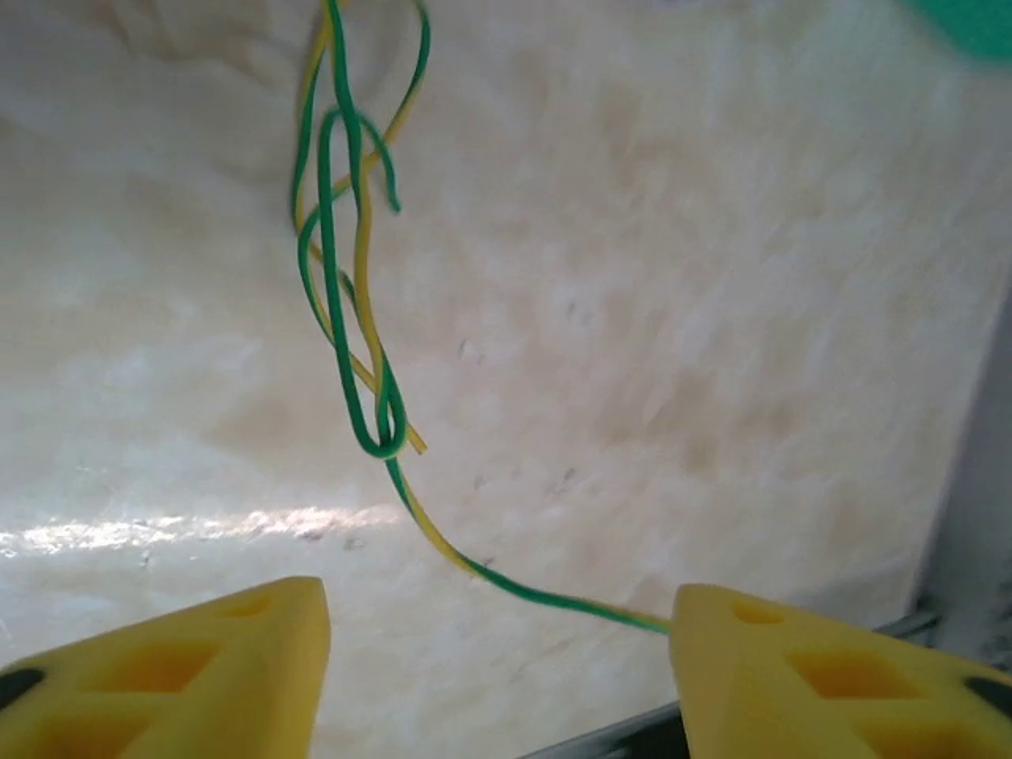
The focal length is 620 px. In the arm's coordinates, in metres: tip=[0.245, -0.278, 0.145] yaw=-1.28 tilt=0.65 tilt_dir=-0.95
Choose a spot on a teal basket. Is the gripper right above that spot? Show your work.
Teal basket: at (968, 27)
Going straight down, the gripper lands at: (262, 409)
Offset right in the image ≈ 0.356 m
Offset up in the image ≈ 0.155 m
Image right, in the arm's axes = (cos(yaw), sin(yaw)) = (cos(-1.28), sin(-1.28)) = (0.287, -0.958)
Image up, in the arm's axes = (-sin(yaw), cos(yaw)) = (0.958, 0.287)
Move = offset right * image right + offset up * image up = 0.356 * (0.287, -0.958) + 0.155 * (0.958, 0.287) = (0.251, -0.297) m
Target = tip + move = (0.245, -0.278) + (0.251, -0.297) = (0.496, -0.575) m
Length of the move = sqrt(0.251^2 + (-0.297)^2) = 0.389 m
Lined up (within 0.02 m)? 0.389 >= 0.02, so no
